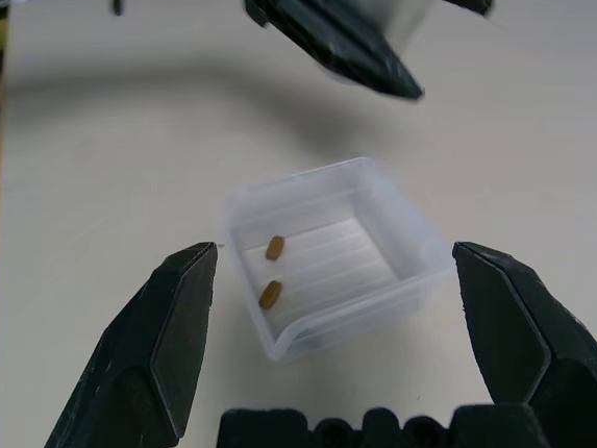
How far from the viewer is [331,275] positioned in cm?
25.2

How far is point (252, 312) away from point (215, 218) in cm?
8.9

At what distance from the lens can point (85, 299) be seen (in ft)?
0.79

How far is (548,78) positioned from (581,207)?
218mm

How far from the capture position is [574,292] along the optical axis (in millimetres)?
246

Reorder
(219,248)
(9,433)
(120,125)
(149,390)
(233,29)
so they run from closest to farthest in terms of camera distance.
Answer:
(149,390) → (9,433) → (219,248) → (120,125) → (233,29)

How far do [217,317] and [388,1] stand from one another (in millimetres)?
184

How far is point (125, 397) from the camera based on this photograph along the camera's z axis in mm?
74

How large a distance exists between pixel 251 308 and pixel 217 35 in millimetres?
429

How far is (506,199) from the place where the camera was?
30.6cm

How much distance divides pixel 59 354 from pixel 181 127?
0.23 metres

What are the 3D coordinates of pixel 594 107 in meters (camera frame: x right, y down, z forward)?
(0.293, -0.115, 0.401)

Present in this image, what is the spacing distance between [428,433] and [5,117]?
1.513 ft

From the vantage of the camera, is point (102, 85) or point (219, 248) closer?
point (219, 248)

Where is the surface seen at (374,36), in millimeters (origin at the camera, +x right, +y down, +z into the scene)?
(35, -86, 189)

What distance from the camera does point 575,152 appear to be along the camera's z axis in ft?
1.14

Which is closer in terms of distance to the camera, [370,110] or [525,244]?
[525,244]

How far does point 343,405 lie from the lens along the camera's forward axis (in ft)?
0.65

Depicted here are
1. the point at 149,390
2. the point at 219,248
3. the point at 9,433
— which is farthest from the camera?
the point at 219,248

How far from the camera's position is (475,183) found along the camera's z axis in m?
0.32

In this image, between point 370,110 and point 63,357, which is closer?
point 63,357

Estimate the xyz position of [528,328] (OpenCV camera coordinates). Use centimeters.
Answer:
(4.8, 2.2, 8.5)

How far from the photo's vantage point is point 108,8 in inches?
23.95
